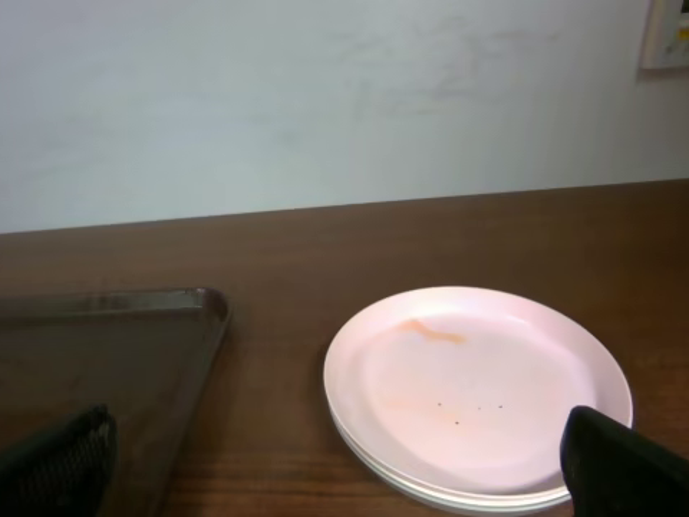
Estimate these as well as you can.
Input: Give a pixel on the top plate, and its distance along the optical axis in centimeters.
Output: (477, 381), 31.6 centimetres
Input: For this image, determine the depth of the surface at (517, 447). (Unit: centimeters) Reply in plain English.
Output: About 26.8 centimetres.
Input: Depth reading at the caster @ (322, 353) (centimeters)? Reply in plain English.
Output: I'd need a view that shows the caster, and this one doesn't.
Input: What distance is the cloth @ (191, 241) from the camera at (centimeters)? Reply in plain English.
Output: I can't tell, because I don't see any cloth.
